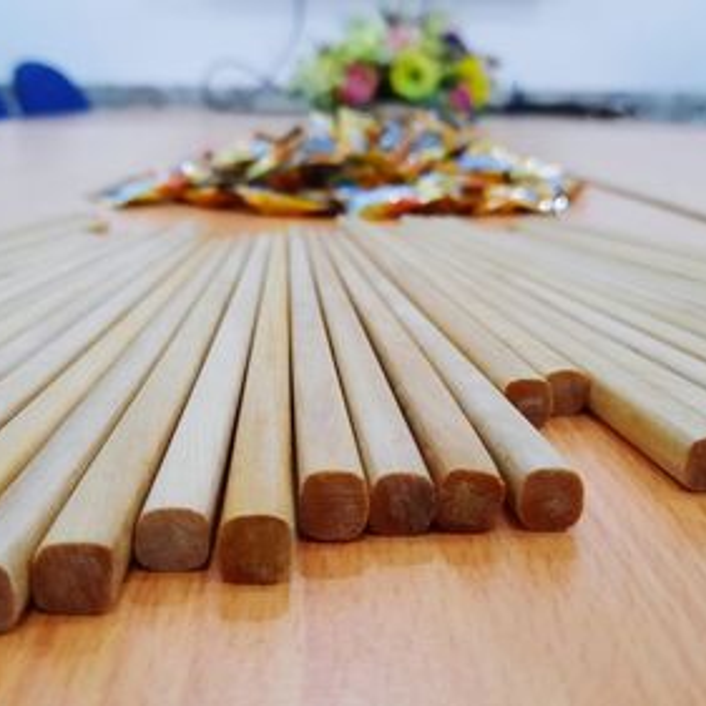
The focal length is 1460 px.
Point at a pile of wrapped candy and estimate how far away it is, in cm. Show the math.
Position in the image: (360, 174)
Edge pixels: (104, 194), (566, 174)
Apparent size = sqrt((566 - 104)^2 + (194 - 174)^2) = 462 px
Actual size: about 18.7 cm
Depth = focal length * actual size / apparent size = 1460 * 18.7 / 462 = 59.1 cm
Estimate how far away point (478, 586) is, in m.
0.30
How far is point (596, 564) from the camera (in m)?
0.30
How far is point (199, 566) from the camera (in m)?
0.30
